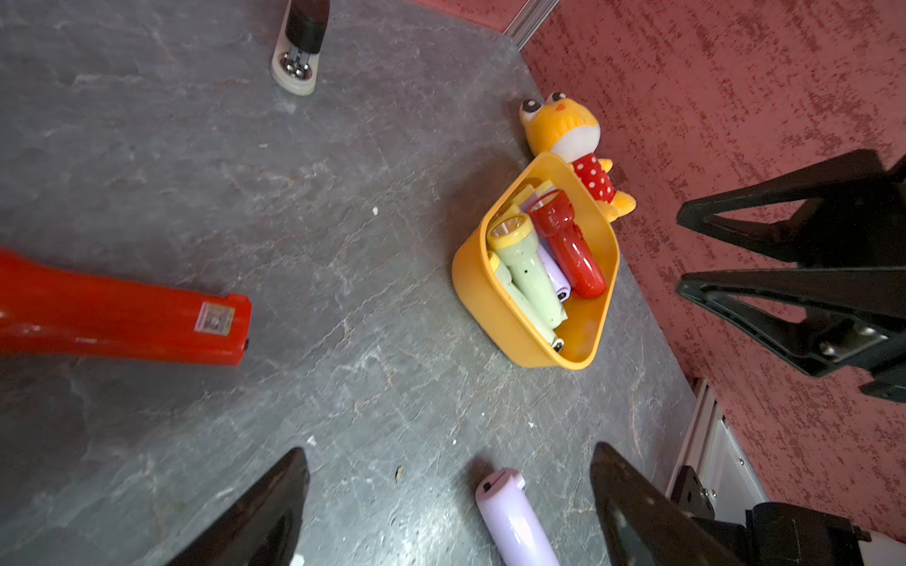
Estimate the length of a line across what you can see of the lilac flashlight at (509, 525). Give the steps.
Physical size ≈ 3.6 cm
Edge pixels: (490, 534), (535, 515)
Apparent size = √((535 - 490)² + (534 - 515)²) = 49 px
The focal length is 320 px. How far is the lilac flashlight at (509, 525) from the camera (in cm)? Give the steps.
Distance from the camera = focal length × physical size / apparent size = 320 × 3.6 / 49 = 23.5 cm
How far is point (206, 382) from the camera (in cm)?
18.5
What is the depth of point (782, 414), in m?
0.534
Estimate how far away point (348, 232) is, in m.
0.272
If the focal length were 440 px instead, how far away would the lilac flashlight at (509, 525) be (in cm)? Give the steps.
Distance from the camera = focal length × physical size / apparent size = 440 × 3.6 / 49 = 32.3 cm
